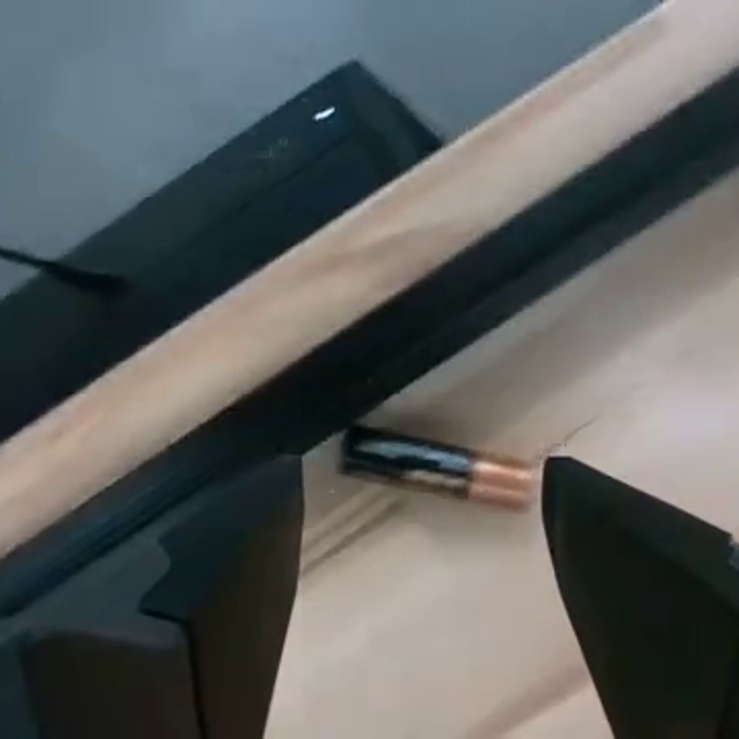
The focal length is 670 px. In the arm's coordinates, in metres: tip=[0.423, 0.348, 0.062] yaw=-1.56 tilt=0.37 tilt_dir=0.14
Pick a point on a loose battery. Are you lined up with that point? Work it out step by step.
Loose battery: at (434, 471)
Where the gripper would land: (425, 455)
Error right in the image ≈ 0.002 m
Error up in the image ≈ -0.004 m
Image right, in the arm's axes = (cos(yaw), sin(yaw)) = (cos(-1.56), sin(-1.56)) = (0.011, -1.000)
Image up, in the arm's axes = (-sin(yaw), cos(yaw)) = (1.000, 0.011)
Move = error right · image right + error up · image up = 0.002 · (0.011, -1.000) + (-0.004) · (1.000, 0.011) = (-0.004, -0.002) m
Target = tip + move = (0.423, 0.348) + (-0.004, -0.002) = (0.419, 0.346) m
Length of the move = √((-0.004)² + (-0.002)²) = 0.004 m
Lined up (within 0.02 m)? 0.004 < 0.02, so yes
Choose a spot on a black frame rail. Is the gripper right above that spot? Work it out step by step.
Black frame rail: at (534, 267)
Where the gripper would land: (425, 455)
Error right in the image ≈ 0.025 m
Error up in the image ≈ 0.045 m
Image right, in the arm's axes = (cos(yaw), sin(yaw)) = (cos(-1.56), sin(-1.56)) = (0.011, -1.000)
Image up, in the arm's axes = (-sin(yaw), cos(yaw)) = (1.000, 0.011)
Move = error right · image right + error up · image up = 0.025 · (0.011, -1.000) + 0.045 · (1.000, 0.011) = (0.045, -0.025) m
Target = tip + move = (0.423, 0.348) + (0.045, -0.025) = (0.468, 0.323) m
Length of the move = √(0.045² + (-0.025)²) = 0.051 m
Lined up (within 0.02 m)? 0.051 ≥ 0.02, so no
